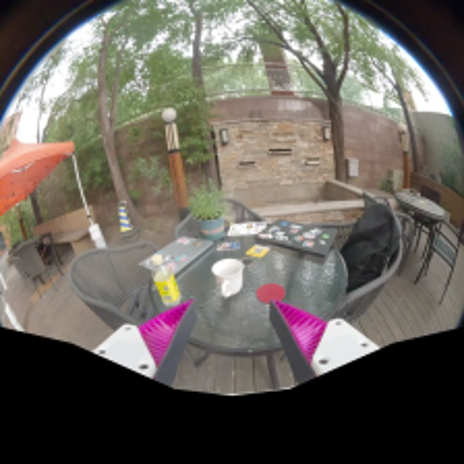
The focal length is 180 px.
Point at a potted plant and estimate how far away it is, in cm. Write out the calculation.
Pixel: (206, 206)
Edges: (196, 218), (224, 205)
Span in the image = √((224 - 196)² + (218 - 205)²) = 31 px
Real span ≈ 16.8 cm
Depth = focal length · real span / span in the image = 180 · 16.8 / 31 = 97.5 cm
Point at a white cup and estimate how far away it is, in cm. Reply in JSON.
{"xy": [230, 282], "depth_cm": 56.7}
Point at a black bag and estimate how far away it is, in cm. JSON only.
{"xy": [373, 241], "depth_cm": 70.1}
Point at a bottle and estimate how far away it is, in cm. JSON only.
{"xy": [164, 280], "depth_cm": 51.8}
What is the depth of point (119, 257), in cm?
103.6
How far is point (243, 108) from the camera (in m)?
3.038
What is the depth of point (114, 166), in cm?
244.2
